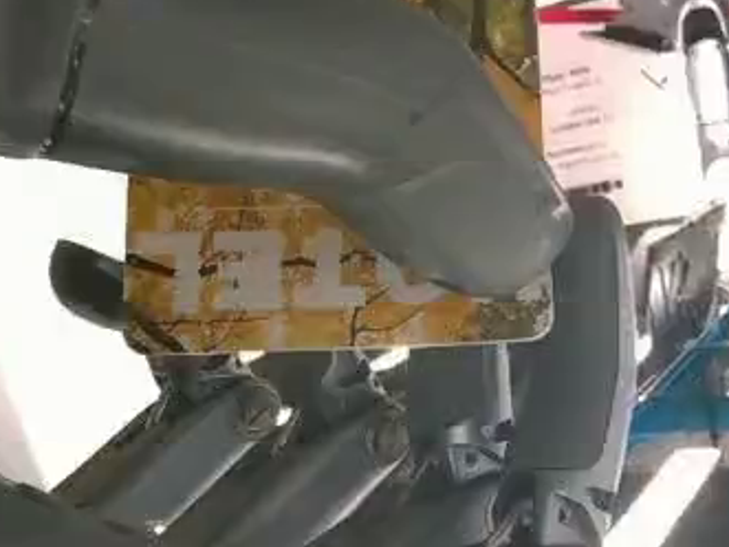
Q: Which object lies further away from the lens, pixel (712, 3) or pixel (622, 106)? Answer in a sentence.
A: Looking at pixel (712, 3) and pixel (622, 106), the one further back is pixel (622, 106).
Q: Which object lies further away from the lens, pixel (622, 65) or pixel (712, 144)? Answer in a sentence.
A: Looking at pixel (622, 65) and pixel (712, 144), the one further back is pixel (622, 65).
Q: Checking: how far is pixel (622, 106) from pixel (712, 3)? Answer in a sentence.
A: Measured point to point, pixel (622, 106) and pixel (712, 3) are 6.40 m apart.
